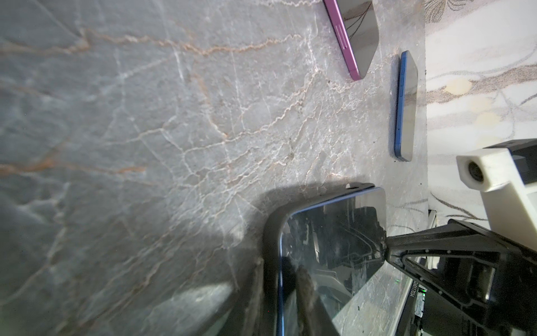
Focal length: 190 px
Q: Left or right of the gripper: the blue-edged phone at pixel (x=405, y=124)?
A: It's right for the blue-edged phone at pixel (x=405, y=124).
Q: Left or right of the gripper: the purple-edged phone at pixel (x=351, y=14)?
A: It's right for the purple-edged phone at pixel (x=351, y=14).
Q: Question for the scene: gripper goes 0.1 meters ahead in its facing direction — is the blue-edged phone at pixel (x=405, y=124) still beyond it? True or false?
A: True.
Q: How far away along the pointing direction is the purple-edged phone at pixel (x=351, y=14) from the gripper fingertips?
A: Roughly 4.8 inches.
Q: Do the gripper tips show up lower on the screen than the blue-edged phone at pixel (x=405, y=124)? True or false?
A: True.
